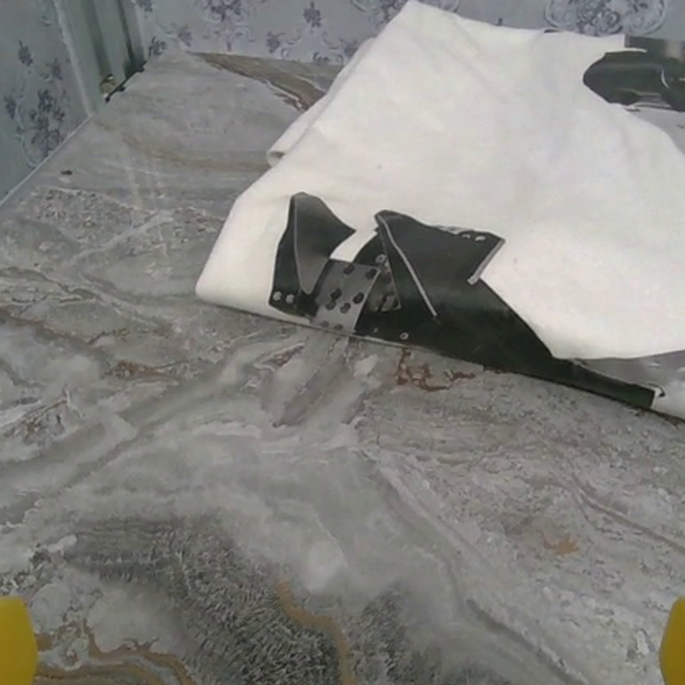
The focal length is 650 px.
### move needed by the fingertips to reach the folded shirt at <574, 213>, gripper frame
It needs 8 cm right, 3 cm up and 16 cm forward.

